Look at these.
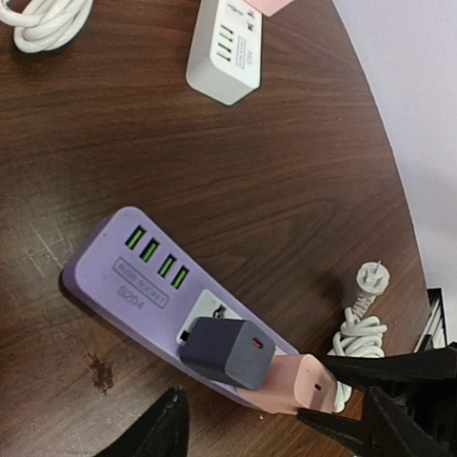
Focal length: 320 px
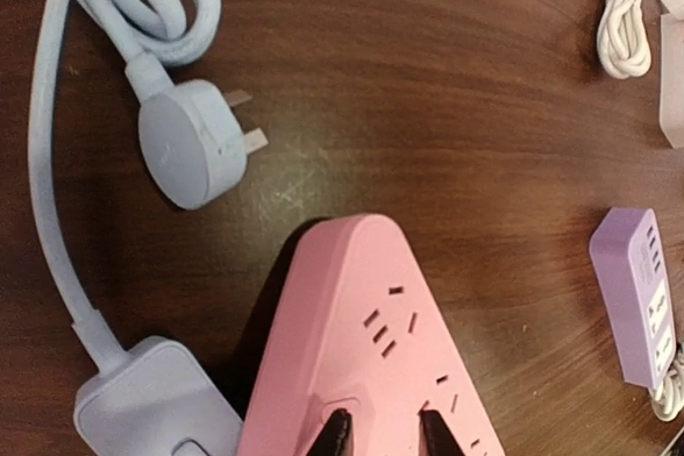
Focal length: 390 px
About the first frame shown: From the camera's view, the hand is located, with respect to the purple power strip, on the right.
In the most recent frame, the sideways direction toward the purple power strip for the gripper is right.
